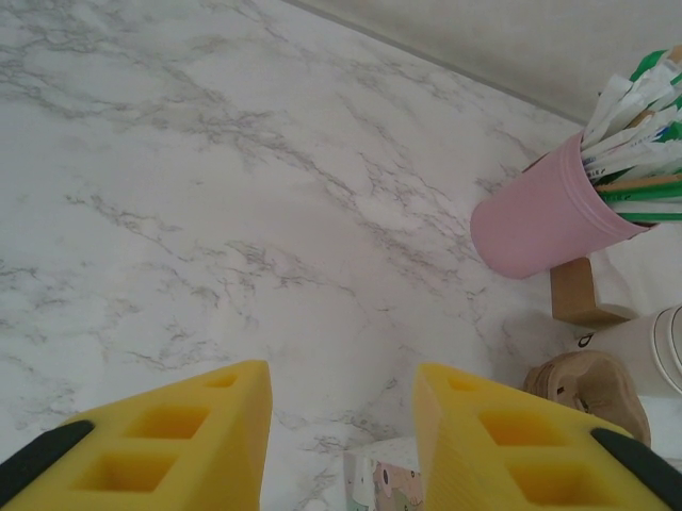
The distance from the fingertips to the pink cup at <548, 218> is 359 millimeters.
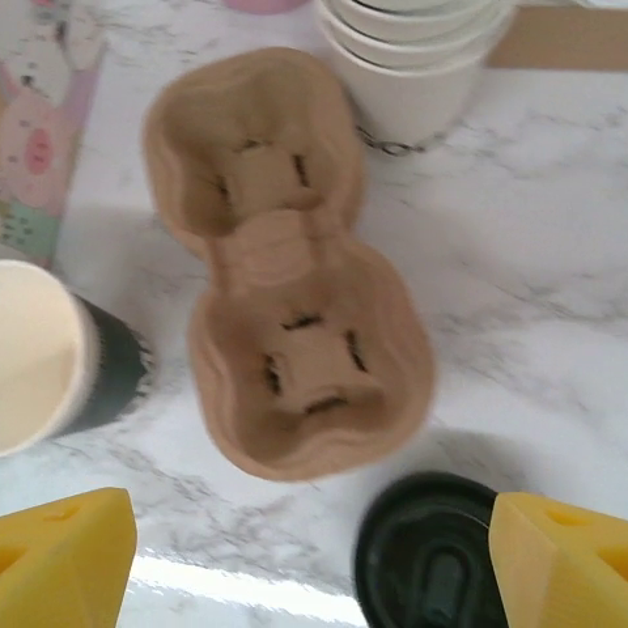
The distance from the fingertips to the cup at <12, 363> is 253 millimeters.
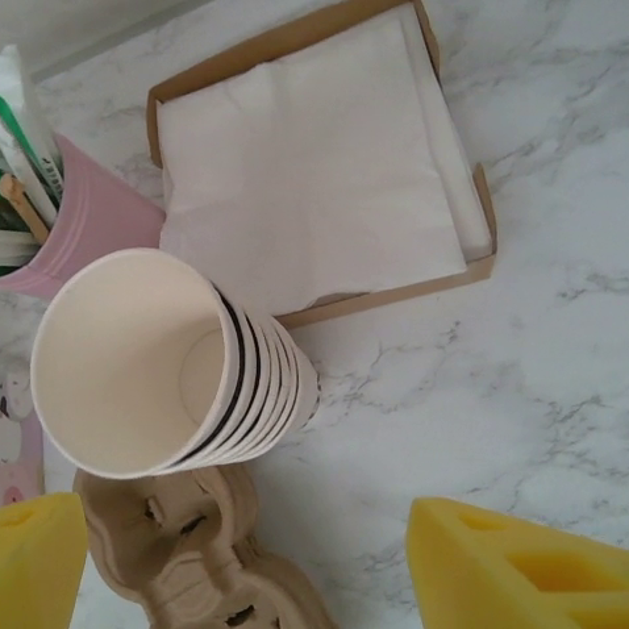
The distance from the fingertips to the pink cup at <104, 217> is 269 millimeters.
